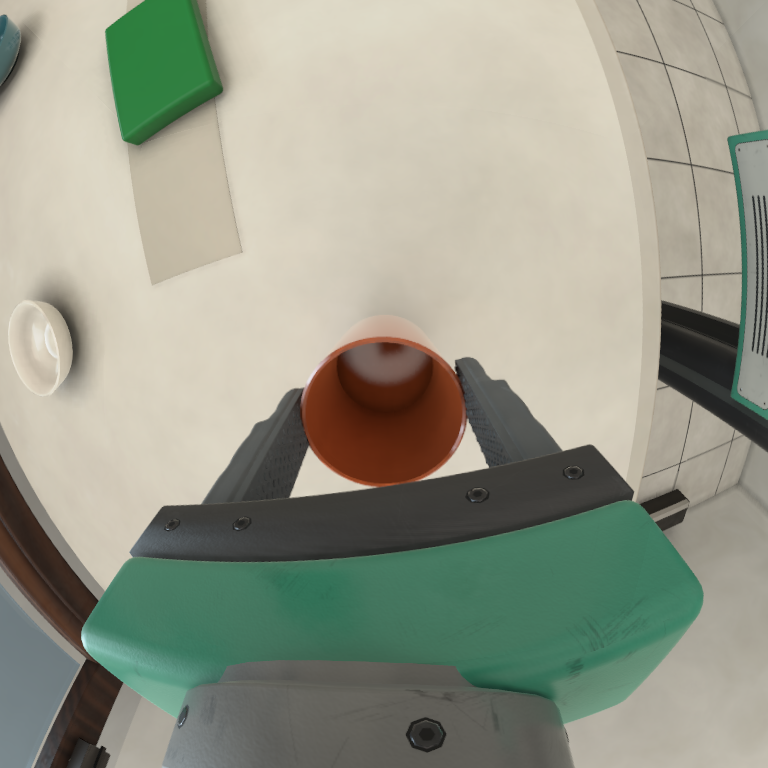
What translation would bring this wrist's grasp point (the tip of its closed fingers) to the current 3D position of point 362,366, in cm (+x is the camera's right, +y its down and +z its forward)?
(-1.4, -1.7, 5.3)

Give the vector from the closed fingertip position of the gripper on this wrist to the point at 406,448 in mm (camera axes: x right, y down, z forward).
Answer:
(14, 32, 20)

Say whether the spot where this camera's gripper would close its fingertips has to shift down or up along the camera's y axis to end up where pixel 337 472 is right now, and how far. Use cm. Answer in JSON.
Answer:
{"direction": "down", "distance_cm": 4.0}

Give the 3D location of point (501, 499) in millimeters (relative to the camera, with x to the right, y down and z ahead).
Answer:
(22, 22, 63)

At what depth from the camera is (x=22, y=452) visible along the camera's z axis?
0.356 metres

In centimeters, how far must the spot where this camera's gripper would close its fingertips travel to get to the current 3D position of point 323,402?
3.8

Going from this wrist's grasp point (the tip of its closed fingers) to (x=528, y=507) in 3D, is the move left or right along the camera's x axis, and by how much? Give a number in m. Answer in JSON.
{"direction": "right", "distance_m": 0.027}

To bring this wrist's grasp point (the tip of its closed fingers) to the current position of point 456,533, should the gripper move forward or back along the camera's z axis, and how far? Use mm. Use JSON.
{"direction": "back", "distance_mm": 128}

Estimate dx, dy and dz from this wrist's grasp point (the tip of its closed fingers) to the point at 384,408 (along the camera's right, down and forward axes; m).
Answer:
(0.001, 0.012, 0.064)

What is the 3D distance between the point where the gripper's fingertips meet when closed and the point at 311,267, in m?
0.146

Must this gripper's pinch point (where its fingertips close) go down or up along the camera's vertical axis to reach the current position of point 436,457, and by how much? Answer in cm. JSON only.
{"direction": "down", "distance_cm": 3.3}

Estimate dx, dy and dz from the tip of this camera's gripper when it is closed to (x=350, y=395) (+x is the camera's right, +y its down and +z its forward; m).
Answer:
(-0.023, 0.003, 0.061)

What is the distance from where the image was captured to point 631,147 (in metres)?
0.224

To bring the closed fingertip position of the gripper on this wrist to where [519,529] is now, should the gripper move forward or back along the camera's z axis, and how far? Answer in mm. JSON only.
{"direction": "back", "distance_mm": 130}

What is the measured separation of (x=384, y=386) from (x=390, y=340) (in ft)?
0.307

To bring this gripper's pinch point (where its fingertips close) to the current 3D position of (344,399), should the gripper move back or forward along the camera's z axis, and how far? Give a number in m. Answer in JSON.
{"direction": "forward", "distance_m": 0.052}

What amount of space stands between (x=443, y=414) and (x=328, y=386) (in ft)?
0.233

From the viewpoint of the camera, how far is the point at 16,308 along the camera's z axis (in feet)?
0.764

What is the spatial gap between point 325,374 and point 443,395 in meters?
0.070

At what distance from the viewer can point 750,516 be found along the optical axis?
3.960 feet
